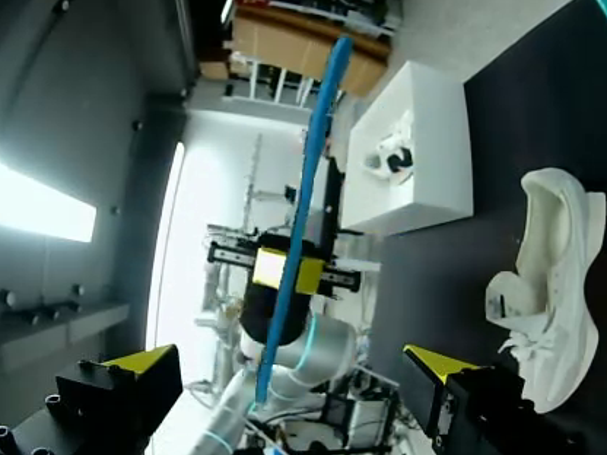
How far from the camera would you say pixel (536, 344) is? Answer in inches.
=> Close to 9.8 in.
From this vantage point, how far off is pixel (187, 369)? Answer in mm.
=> Roughly 4317 mm from the viewpoint.
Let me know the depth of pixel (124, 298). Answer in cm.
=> The depth is 431.3 cm.
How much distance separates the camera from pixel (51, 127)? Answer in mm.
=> 2278 mm or so.
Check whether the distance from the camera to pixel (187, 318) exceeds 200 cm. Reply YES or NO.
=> YES
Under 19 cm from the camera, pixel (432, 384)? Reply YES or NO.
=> YES
